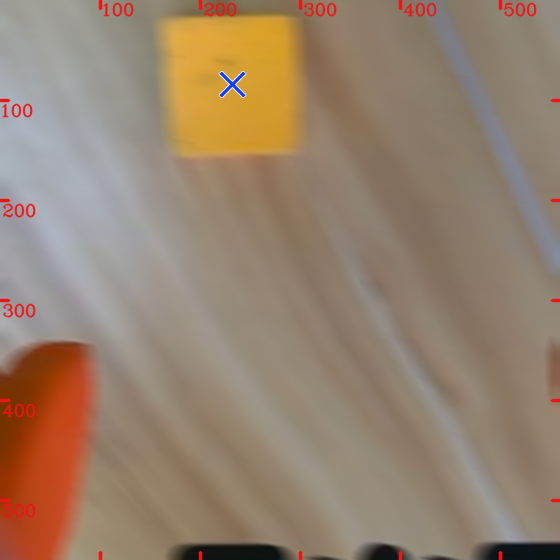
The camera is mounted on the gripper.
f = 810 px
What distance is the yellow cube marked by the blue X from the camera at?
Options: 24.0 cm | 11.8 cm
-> 24.0 cm
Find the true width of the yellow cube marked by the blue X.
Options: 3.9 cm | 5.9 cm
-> 3.9 cm
